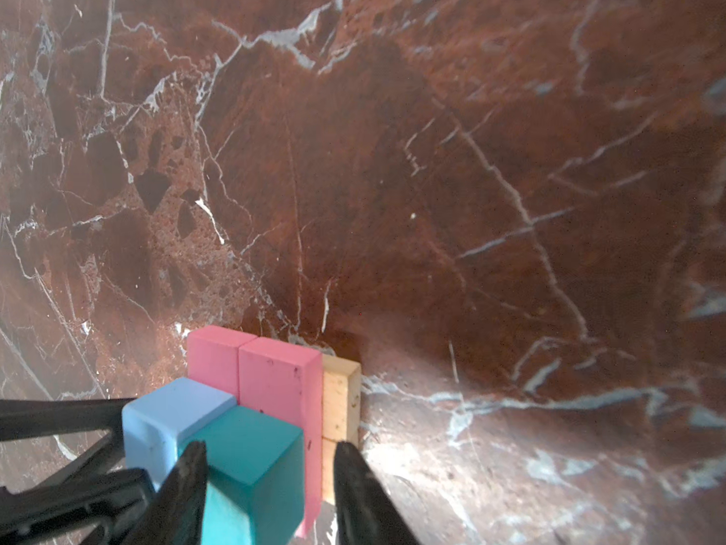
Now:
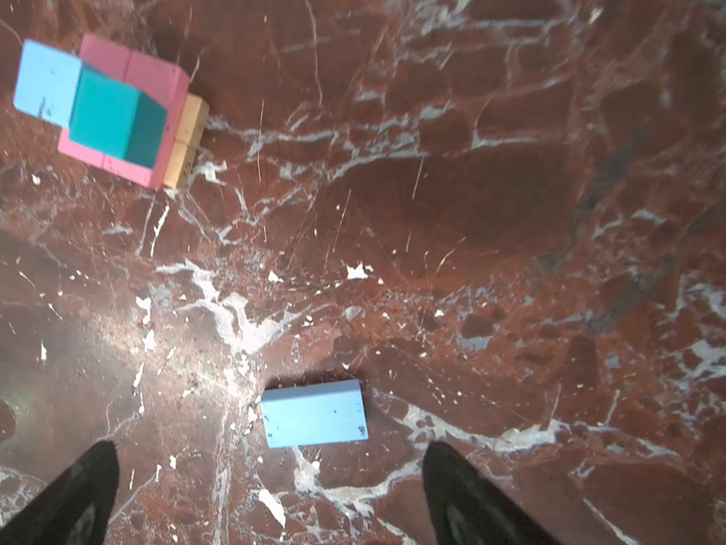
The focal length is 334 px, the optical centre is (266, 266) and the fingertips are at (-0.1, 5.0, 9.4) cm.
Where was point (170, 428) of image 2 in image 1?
out of view
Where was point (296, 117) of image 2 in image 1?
[533, 366]
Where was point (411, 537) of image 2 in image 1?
out of view
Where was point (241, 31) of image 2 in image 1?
[380, 243]
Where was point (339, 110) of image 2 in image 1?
[637, 344]
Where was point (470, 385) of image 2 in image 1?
out of view
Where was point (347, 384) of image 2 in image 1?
out of view
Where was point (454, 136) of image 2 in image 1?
out of view
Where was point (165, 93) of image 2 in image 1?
[291, 406]
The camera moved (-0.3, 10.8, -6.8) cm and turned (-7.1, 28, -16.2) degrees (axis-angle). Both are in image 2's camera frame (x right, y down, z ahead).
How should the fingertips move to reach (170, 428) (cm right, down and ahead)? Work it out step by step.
Match in image 1: out of view, so can't triangulate
Depth by eye ≈ 23.1 cm
Right of the camera ≈ -6.7 cm
Down from the camera ≈ 10.5 cm
From the fingertips = (right, down, depth) − fingertips = (-6.7, 10.5, 23.1) − (-0.1, 5.0, 9.4) = (-6.6, 5.5, 13.7) cm
Between the fingers? no
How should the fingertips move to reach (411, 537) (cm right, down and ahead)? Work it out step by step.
Match in image 1: out of view, so can't triangulate
Depth by eye ≈ 21.3 cm
Right of the camera ≈ 9.3 cm
Down from the camera ≈ 16.2 cm
From the fingertips = (right, down, depth) − fingertips = (9.3, 16.2, 21.3) − (-0.1, 5.0, 9.4) = (9.4, 11.2, 11.9) cm
Between the fingers? no
